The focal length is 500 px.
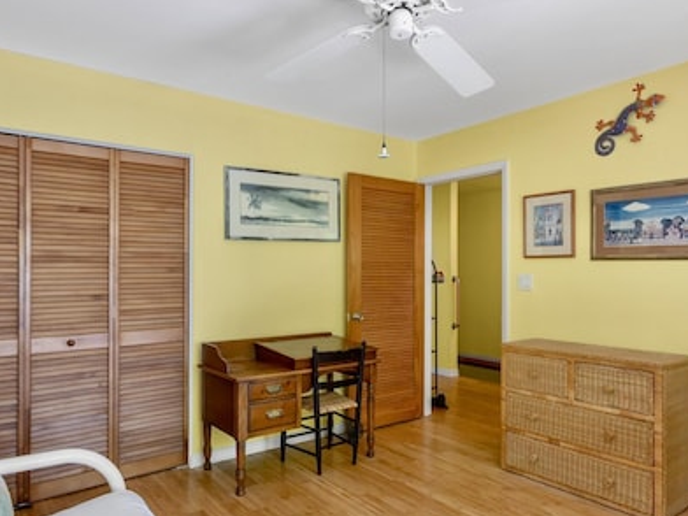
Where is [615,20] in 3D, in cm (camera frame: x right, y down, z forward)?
(128, -112, 240)

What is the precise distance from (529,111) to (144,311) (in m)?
3.02

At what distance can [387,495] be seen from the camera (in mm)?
2845

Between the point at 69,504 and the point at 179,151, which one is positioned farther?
the point at 179,151

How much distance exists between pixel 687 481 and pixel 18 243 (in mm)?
3939

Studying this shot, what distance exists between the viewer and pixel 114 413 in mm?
3028

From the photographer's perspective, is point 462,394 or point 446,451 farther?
point 462,394

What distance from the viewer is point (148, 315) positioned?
3.18 metres

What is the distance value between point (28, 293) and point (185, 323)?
91 cm

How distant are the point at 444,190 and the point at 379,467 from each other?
3547 millimetres

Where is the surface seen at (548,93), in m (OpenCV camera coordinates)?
(1.37, -1.09, 3.39)

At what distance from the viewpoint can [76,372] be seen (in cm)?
292

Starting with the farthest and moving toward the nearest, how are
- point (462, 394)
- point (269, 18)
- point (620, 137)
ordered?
point (462, 394), point (620, 137), point (269, 18)

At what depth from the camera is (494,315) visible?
677cm

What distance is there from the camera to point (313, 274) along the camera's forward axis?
3.93 metres

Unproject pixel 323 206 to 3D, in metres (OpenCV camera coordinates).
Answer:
(-0.16, -0.40, 3.97)

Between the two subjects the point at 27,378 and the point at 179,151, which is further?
the point at 179,151

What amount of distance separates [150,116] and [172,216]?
644mm

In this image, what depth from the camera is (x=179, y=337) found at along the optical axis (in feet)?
10.8

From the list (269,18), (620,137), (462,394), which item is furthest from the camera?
(462,394)

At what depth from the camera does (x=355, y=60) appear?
2850mm

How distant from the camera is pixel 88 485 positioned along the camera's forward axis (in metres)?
2.92

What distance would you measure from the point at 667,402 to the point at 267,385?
220 centimetres
